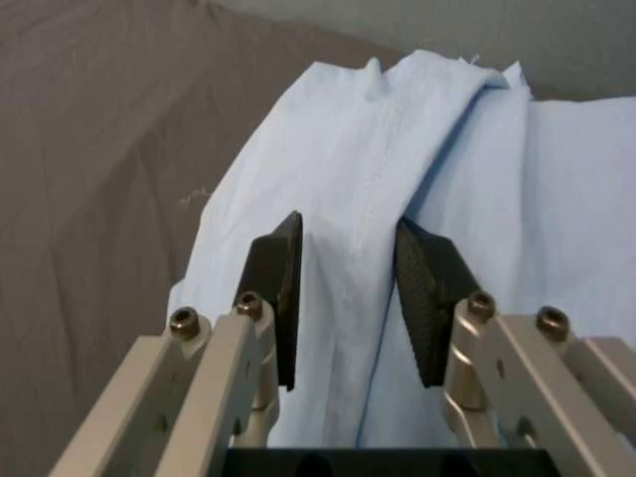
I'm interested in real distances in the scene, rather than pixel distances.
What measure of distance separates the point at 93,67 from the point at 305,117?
379 millimetres

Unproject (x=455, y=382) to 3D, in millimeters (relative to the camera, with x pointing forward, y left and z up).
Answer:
(90, -40, -30)

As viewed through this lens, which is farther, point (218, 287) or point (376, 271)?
point (218, 287)

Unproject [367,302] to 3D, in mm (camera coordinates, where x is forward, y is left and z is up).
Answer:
(121, -20, -18)

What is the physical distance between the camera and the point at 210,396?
63mm

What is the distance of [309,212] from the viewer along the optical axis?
147mm

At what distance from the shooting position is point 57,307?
0.233 m

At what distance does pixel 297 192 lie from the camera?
158 millimetres

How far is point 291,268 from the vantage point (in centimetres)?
10.2

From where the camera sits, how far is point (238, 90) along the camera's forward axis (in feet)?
1.245

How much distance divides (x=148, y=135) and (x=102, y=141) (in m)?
0.046

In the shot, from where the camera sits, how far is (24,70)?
15.89 inches

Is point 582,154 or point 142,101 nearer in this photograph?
point 582,154

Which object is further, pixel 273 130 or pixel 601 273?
pixel 273 130

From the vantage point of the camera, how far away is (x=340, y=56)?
0.421 meters

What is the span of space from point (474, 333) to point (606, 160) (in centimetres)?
8.0

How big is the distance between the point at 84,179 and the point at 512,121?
0.344m
